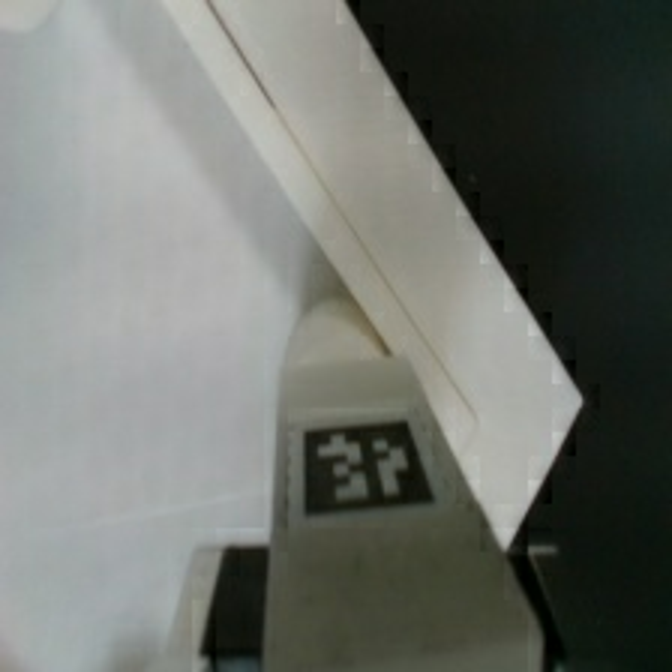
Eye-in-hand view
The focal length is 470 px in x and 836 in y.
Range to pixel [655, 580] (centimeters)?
17.0

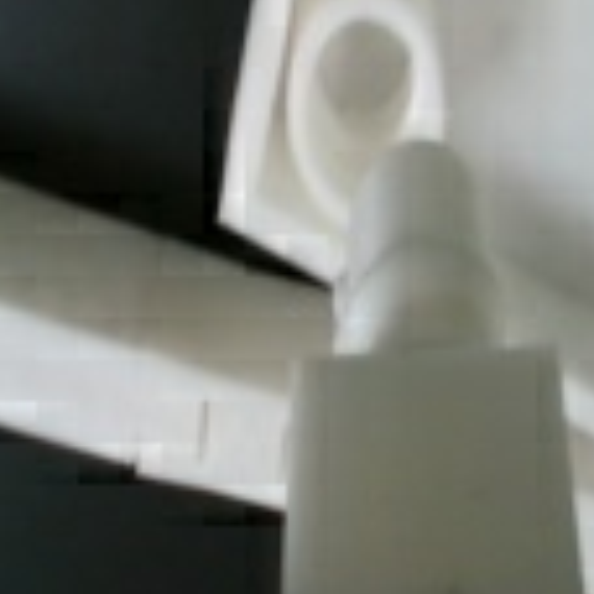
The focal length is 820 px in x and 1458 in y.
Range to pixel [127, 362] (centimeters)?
19.9

